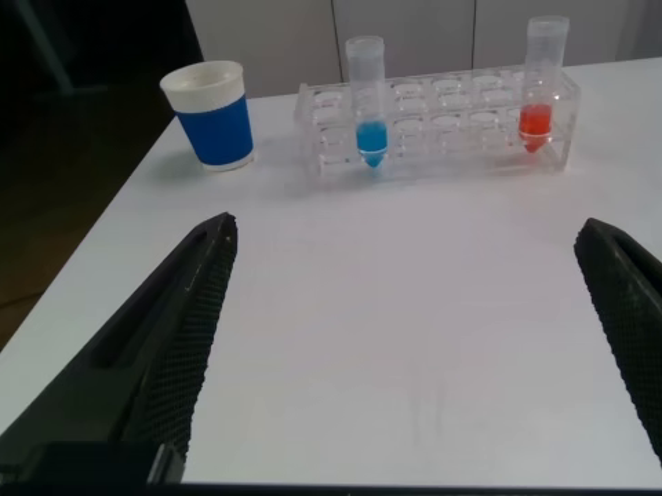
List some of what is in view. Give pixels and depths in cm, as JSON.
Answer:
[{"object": "blue tube", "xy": [371, 117], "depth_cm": 38.2}]

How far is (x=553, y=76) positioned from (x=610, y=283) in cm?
32.2

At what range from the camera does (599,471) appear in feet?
0.657

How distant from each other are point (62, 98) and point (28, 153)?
2.573 ft

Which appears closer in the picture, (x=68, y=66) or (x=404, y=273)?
(x=404, y=273)

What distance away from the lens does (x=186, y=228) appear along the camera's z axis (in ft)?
1.333

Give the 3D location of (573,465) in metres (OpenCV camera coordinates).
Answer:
(0.116, 0.104, 0.204)

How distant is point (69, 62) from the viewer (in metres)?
3.114

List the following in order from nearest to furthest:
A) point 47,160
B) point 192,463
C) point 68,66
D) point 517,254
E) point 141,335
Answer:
point 141,335 < point 192,463 < point 517,254 < point 47,160 < point 68,66

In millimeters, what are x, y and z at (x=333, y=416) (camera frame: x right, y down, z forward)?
(2, 93, 245)

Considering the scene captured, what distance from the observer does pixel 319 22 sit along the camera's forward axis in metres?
1.253

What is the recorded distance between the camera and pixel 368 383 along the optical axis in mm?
257

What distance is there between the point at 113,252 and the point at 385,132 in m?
0.254

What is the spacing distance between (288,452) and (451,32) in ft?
4.291

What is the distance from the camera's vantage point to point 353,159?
1.342 ft

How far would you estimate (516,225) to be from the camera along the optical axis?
1.123 ft

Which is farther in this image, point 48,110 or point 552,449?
point 48,110

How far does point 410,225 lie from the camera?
36.0cm
